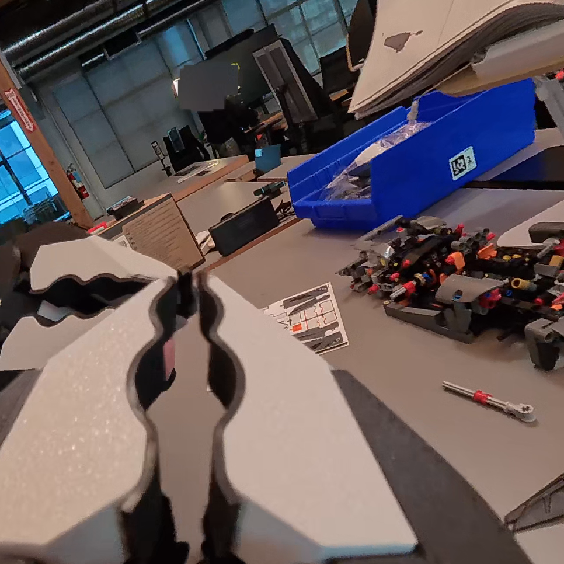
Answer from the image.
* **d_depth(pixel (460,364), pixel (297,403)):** 296 millimeters.
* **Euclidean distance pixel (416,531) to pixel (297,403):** 28 millimeters.
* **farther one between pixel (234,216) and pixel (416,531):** Pixel (234,216).
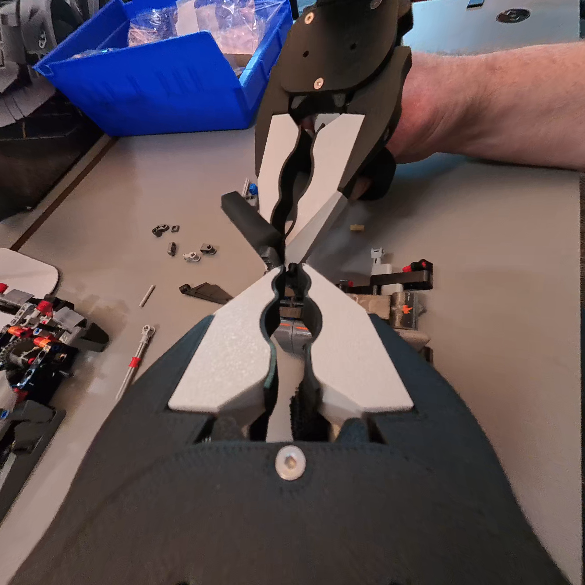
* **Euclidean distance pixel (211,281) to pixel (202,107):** 247 millimeters.
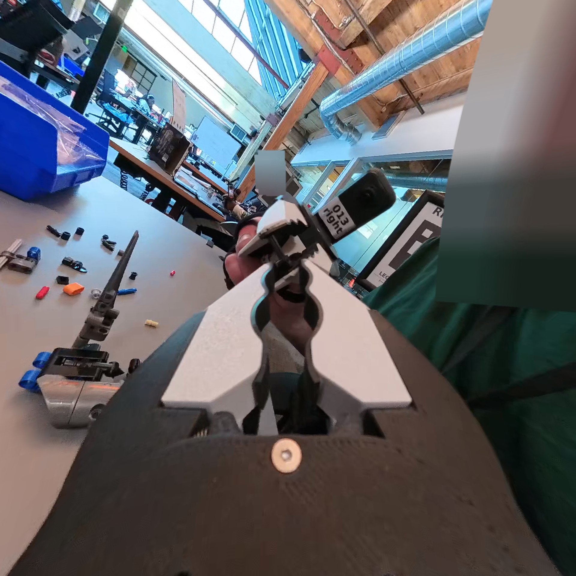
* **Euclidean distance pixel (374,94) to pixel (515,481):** 4921 millimeters.
